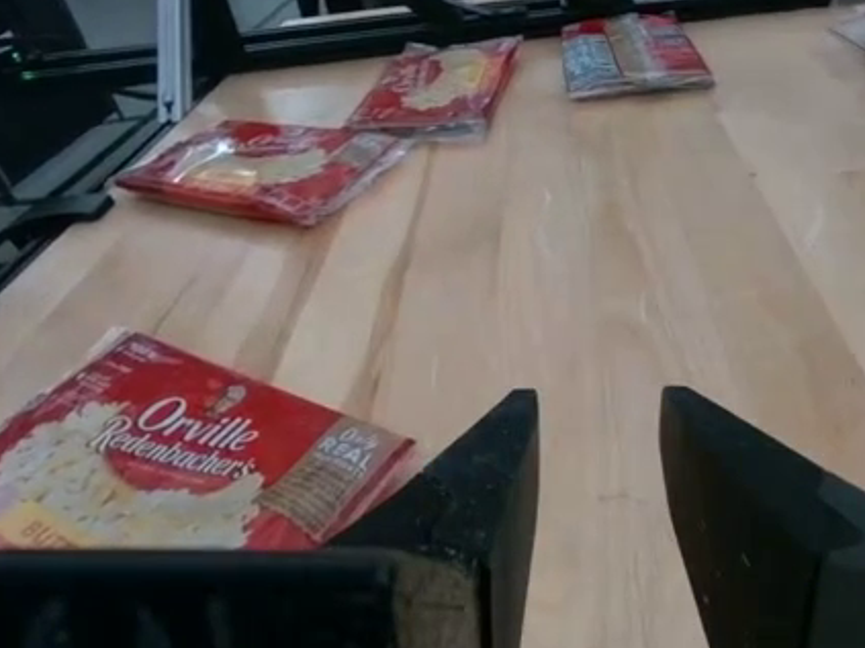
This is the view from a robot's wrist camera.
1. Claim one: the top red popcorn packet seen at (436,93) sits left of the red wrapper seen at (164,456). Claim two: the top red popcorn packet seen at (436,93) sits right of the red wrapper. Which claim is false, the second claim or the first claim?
the first claim
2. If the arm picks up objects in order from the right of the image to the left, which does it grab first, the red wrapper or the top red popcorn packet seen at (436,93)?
the top red popcorn packet
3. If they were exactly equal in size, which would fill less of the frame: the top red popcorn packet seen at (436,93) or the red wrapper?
the top red popcorn packet
